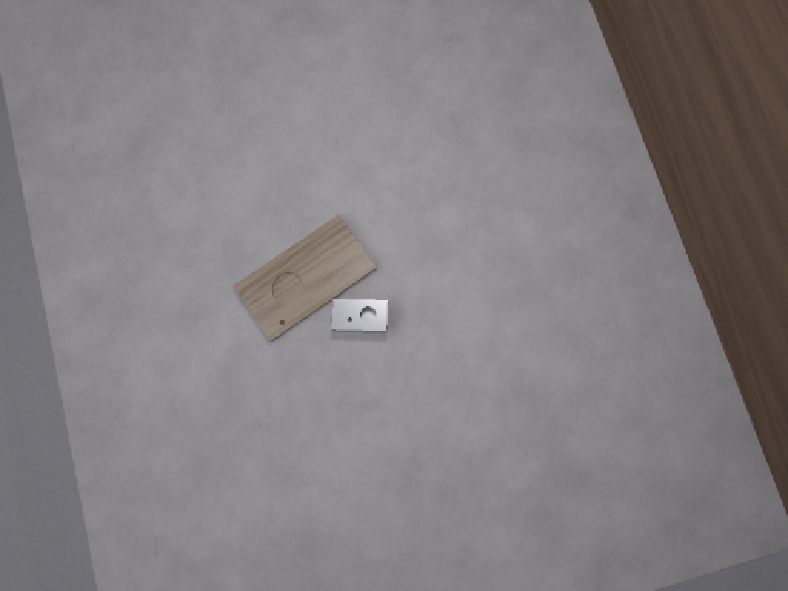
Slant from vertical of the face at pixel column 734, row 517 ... 90°
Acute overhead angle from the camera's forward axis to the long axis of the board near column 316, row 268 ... 56°
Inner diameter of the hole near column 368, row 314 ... 2.1 centimeters
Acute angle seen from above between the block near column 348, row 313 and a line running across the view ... 2°
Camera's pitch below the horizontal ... 81°
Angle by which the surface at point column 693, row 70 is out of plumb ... 0°
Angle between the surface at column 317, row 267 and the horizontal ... 0°
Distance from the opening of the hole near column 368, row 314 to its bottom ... 2.0 centimeters
